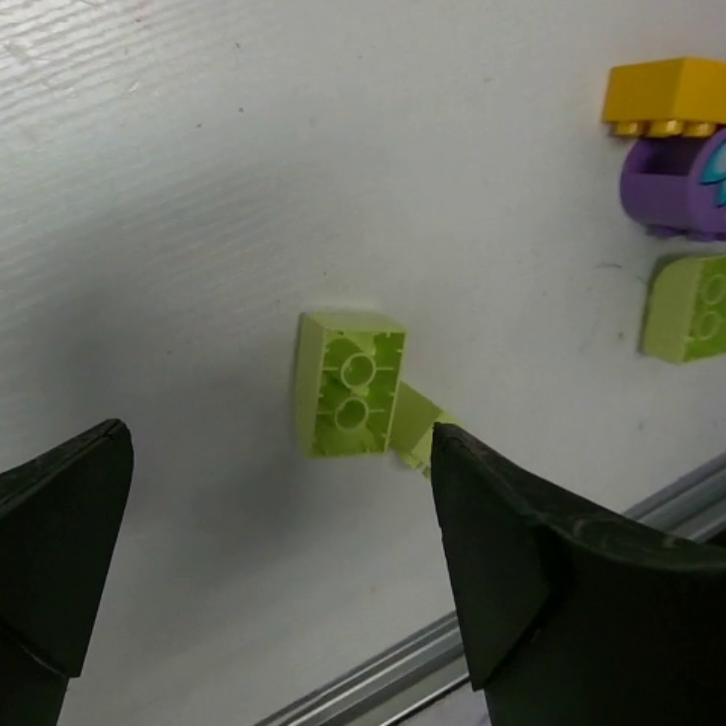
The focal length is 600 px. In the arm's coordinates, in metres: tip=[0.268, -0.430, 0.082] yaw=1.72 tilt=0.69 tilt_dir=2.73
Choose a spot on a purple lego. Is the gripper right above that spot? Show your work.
Purple lego: pixel (720, 188)
Spot straight below the gripper: (213, 365)
Error right in the picture ≈ 0.185 m
Error up in the picture ≈ 0.057 m
Picture right, in the arm's axes = (cos(yaw), sin(yaw)) = (cos(1.72), sin(1.72)) = (-0.149, 0.989)
Picture up, in the arm's axes = (-sin(yaw), cos(yaw)) = (-0.989, -0.149)
Move = error right × picture right + error up × picture up = 0.185 × (-0.149, 0.989) + 0.057 × (-0.989, -0.149) = (-0.084, 0.174) m
New position = tip + move = (0.268, -0.430) + (-0.084, 0.174) = (0.184, -0.256) m
Length of the move = √((-0.084)² + 0.174²) = 0.193 m
Lined up (within 0.02 m)? 0.193 ≥ 0.02, so no
